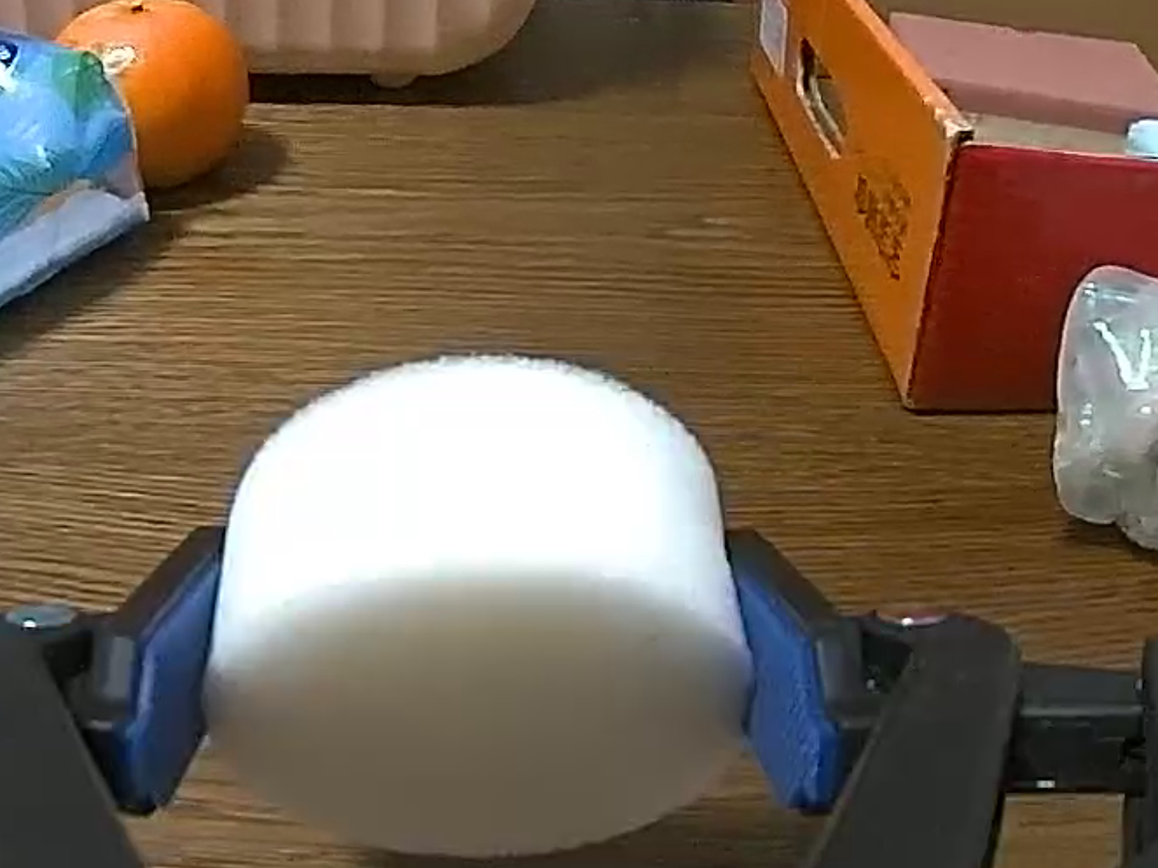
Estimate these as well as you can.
<question>Would the red cardboard box @ (970, 227) get closer to the centre if the camera's view shifted right?</question>
<answer>yes</answer>
<question>With 12 o'clock as straight ahead, which is closer to the direction of the red cardboard box @ (970, 227) for a viewer at the camera looking where it looks: 9 o'clock or 3 o'clock?</question>
<answer>3 o'clock</answer>
